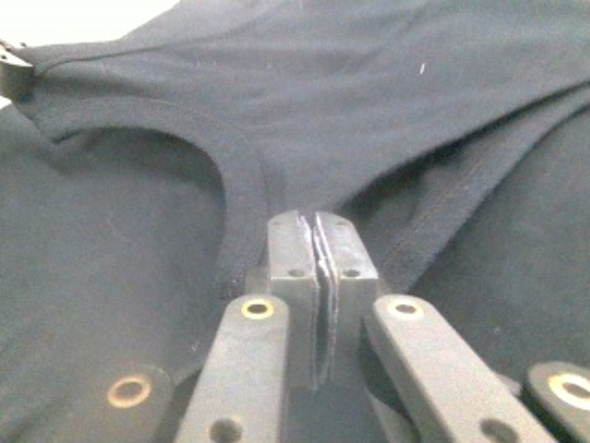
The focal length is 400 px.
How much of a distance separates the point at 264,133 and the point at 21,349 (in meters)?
0.15

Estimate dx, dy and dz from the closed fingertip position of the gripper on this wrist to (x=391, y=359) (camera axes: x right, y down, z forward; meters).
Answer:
(0.013, 0.015, -0.051)

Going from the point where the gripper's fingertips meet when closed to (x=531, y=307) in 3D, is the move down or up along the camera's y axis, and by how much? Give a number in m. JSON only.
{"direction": "down", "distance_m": 0.023}

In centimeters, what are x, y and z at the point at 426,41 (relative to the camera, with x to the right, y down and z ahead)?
(7.5, -10.3, 23.4)

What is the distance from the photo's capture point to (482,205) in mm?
164

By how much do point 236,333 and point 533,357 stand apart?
108 mm

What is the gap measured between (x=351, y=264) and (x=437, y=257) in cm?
7.7

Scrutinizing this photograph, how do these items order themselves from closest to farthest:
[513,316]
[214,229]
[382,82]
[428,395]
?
[428,395], [513,316], [214,229], [382,82]

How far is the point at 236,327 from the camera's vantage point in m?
0.07

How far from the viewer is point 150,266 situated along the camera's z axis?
17.4 centimetres

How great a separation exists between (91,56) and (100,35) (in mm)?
125

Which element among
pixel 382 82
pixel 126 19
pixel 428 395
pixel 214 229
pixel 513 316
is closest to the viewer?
pixel 428 395

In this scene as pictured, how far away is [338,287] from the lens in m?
0.08

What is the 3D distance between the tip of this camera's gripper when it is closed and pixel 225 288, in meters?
0.06

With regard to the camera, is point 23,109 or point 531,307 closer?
point 531,307

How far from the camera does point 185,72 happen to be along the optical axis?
0.24 meters

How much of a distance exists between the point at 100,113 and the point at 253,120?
0.08 meters

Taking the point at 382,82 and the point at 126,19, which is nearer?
the point at 382,82

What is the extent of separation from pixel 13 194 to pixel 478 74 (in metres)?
0.26

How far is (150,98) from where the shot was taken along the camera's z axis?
21.7 centimetres

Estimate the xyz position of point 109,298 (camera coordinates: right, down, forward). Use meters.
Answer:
(-0.079, 0.033, 0.166)

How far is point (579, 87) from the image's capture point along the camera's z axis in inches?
7.49

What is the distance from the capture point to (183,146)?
210 mm

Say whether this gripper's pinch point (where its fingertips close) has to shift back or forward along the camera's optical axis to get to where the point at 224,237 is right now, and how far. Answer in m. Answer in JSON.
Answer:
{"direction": "forward", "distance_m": 0.058}

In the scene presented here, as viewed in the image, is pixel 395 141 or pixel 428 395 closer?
pixel 428 395

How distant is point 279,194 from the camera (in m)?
0.18

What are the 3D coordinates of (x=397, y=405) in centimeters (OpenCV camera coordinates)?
(1.6, 2.9, 6.3)
